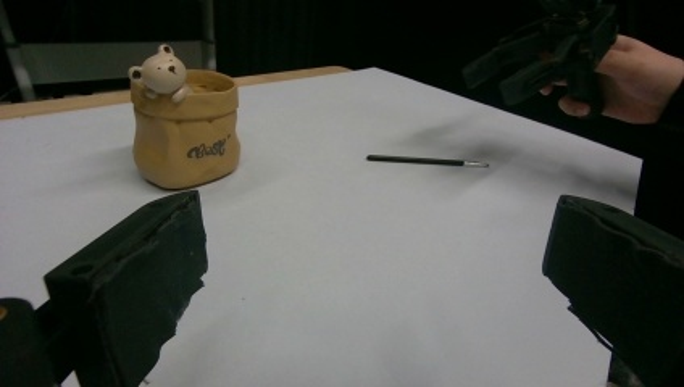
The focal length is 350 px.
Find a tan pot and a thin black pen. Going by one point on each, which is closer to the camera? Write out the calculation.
Tan pot: pixel (186, 128), depth: about 25.5 cm
Thin black pen: pixel (425, 162), depth: about 39.0 cm
Compare the depths: 25.5 < 39.0
Closer: tan pot
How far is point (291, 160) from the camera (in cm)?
34.8
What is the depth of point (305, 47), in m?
2.142
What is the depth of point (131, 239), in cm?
6.4
